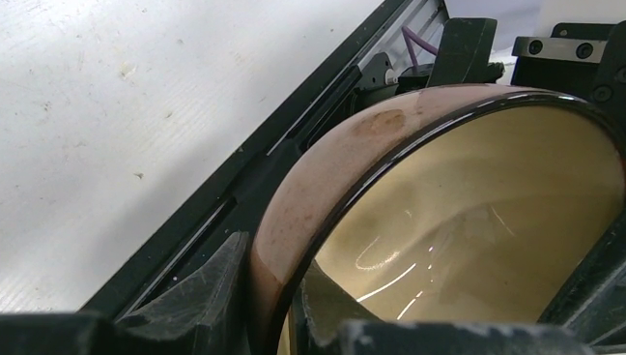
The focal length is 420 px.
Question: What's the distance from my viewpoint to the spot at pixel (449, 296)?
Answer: 172 mm, roughly.

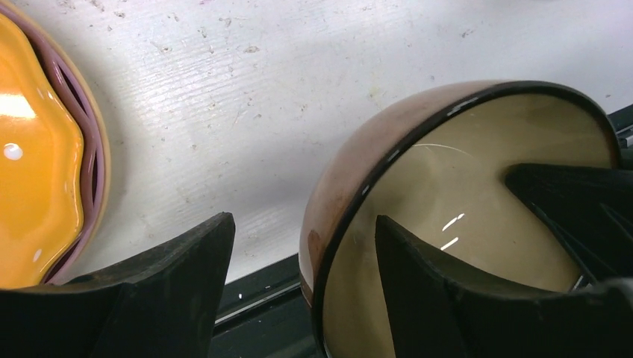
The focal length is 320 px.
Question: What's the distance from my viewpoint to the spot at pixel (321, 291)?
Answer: 93 mm, roughly.

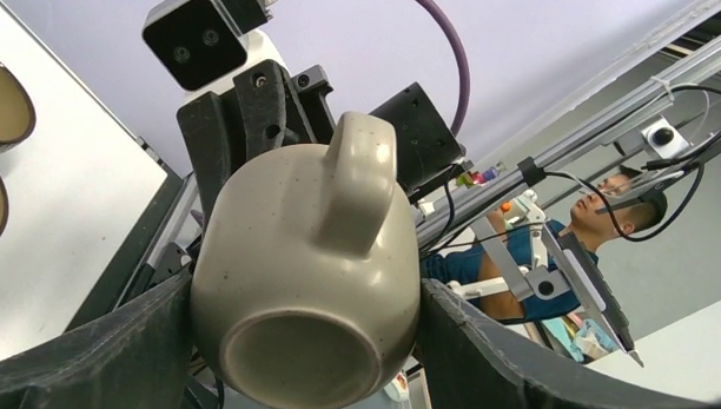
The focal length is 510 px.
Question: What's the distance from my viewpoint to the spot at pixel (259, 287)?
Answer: 112 mm, roughly.

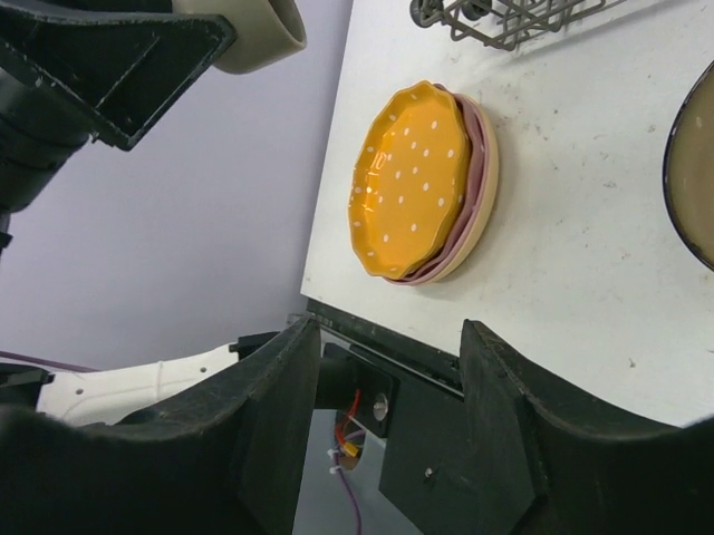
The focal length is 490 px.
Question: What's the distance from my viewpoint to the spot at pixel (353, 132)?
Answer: 768 mm, roughly.

